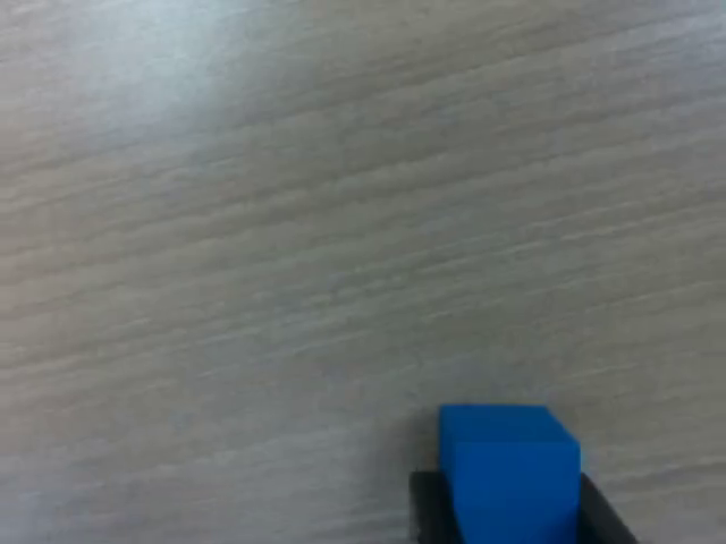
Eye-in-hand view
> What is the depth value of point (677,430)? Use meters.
0.170 m.
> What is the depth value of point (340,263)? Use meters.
0.166 m.
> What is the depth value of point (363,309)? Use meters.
0.167 m.
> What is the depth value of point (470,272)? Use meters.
0.165 m.
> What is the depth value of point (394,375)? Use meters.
0.170 m.
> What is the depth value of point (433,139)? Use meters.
0.160 m.
